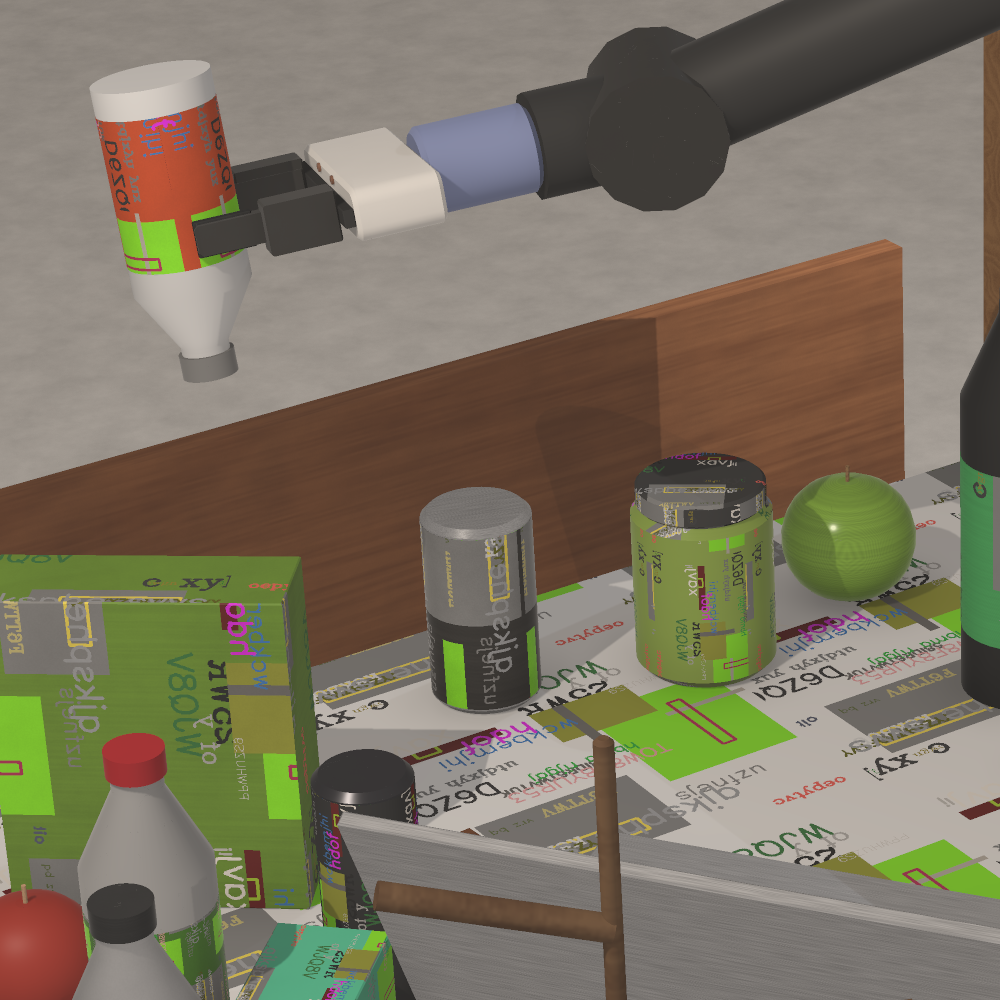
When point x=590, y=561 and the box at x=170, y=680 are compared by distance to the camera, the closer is the box at x=170, y=680.
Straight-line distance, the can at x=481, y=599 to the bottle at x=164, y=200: 0.37 meters.
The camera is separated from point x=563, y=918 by 1.54 meters.
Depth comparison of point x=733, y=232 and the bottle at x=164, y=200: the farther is point x=733, y=232.
